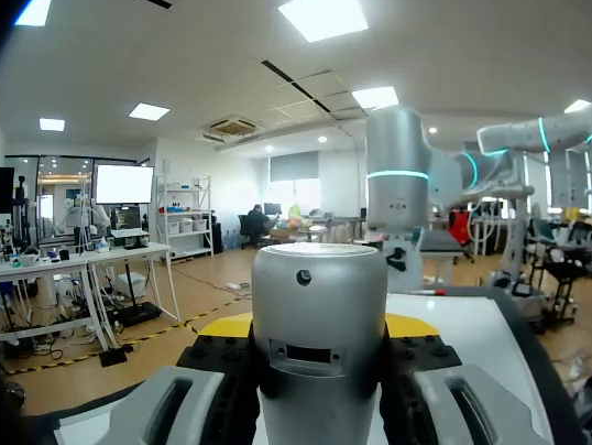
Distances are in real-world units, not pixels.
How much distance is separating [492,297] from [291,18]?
7.079 ft

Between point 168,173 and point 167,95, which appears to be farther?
point 168,173

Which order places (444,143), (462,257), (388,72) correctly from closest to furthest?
(388,72) < (462,257) < (444,143)

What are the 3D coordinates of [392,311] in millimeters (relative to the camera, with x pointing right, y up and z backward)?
(255, -244, -562)

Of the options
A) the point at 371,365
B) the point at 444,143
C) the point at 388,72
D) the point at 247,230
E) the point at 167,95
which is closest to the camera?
the point at 371,365

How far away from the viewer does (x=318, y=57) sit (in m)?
2.05

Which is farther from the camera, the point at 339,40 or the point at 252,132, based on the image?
the point at 252,132

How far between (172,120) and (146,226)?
2480 mm

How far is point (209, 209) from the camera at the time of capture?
15.961 ft

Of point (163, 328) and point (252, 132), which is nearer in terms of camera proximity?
point (163, 328)

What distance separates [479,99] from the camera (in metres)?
2.29

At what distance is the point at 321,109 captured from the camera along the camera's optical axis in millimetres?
3485

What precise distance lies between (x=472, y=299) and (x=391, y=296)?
26.8 centimetres

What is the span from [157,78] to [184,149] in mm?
2627

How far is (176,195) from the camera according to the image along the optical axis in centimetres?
446.6

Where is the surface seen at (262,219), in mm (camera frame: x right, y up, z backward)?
(-809, 63, -5577)

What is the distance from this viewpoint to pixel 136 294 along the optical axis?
2.21 m

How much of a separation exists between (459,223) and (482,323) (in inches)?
148.85

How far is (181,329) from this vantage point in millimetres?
1762

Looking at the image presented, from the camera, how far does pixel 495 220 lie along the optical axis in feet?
10.43

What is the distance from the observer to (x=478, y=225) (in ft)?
11.20

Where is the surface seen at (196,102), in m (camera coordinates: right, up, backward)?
(-1.547, 1.754, -2.943)

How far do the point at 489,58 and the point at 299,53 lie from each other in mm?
2116
